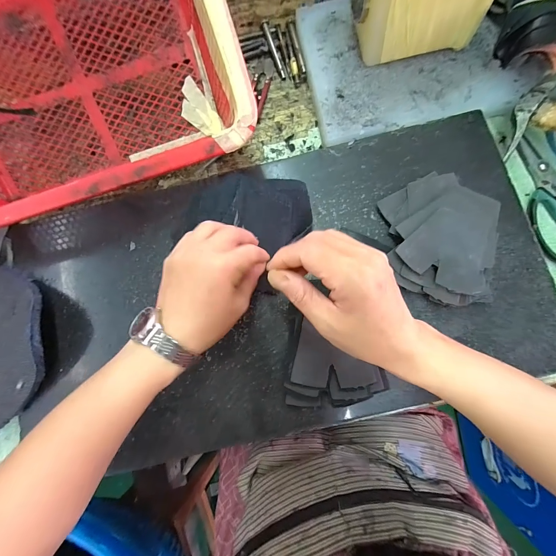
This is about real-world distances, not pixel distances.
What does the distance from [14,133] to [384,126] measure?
479mm

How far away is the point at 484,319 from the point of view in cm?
28.3

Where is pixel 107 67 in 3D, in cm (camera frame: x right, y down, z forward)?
(-21.9, -27.0, 34.3)

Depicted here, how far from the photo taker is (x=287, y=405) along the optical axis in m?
0.279

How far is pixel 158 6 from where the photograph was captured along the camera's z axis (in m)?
0.327

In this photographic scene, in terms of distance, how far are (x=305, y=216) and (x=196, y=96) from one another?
0.744 feet

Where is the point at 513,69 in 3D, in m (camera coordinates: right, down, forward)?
(0.281, -0.249, 0.319)

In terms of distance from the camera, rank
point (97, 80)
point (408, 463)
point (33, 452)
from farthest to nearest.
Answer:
point (97, 80) > point (408, 463) > point (33, 452)

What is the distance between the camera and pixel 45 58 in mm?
338

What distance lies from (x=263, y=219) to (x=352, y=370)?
0.573ft

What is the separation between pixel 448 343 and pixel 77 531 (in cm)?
54.3

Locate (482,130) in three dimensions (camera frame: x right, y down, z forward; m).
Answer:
(0.245, -0.177, 0.320)

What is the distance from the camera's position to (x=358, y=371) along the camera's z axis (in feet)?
0.855

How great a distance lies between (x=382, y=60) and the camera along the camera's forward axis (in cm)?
32.5

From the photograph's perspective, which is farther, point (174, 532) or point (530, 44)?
point (174, 532)

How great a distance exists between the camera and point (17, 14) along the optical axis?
0.321 m

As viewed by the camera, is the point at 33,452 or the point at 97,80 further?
the point at 97,80

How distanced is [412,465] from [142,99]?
56.7 cm

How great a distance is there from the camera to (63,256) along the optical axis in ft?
1.086

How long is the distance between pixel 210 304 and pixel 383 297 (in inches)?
4.77

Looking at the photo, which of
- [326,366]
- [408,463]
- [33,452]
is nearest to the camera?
[33,452]

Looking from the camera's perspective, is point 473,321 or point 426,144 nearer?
point 473,321

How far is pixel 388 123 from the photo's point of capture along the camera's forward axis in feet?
1.062
